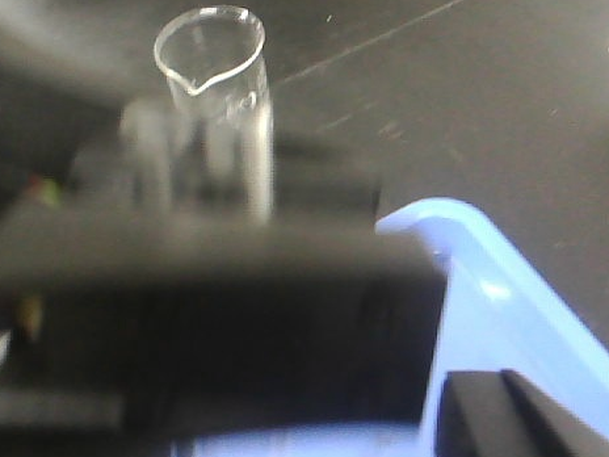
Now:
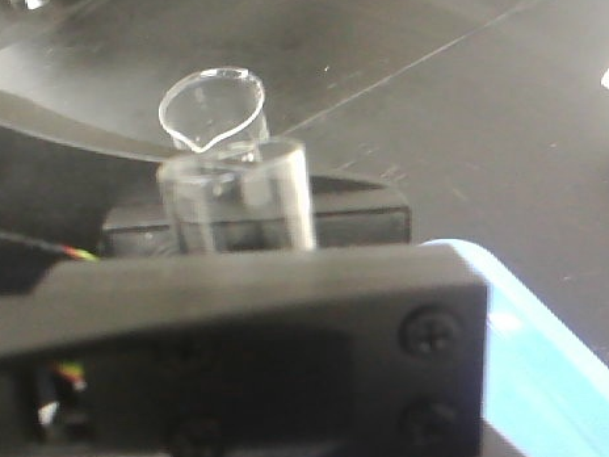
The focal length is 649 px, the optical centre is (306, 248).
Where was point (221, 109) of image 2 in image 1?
[219, 51]
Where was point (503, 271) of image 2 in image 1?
[493, 234]
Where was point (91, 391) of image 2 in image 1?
moved
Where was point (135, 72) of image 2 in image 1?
[131, 9]
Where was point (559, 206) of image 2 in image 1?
[556, 173]
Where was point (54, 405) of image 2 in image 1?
moved
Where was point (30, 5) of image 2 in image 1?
out of view
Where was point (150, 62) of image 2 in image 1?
out of view
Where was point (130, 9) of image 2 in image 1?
out of view
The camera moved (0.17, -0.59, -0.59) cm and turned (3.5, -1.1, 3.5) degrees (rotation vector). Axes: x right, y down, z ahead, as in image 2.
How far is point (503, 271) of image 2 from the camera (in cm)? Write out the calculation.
Match in image 1: (493, 234)
Lens distortion: small
Without the rotation = (493, 234) rotated by (-3.5, 1.1, -3.5) degrees = (507, 262)
Shift in y = 262 − 271 = -9 px, too small to triangulate
Depth ≈ 42.4 cm
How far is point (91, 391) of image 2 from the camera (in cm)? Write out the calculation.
Match in image 1: it moved, so can't triangulate
Depth ≈ 6.4 cm
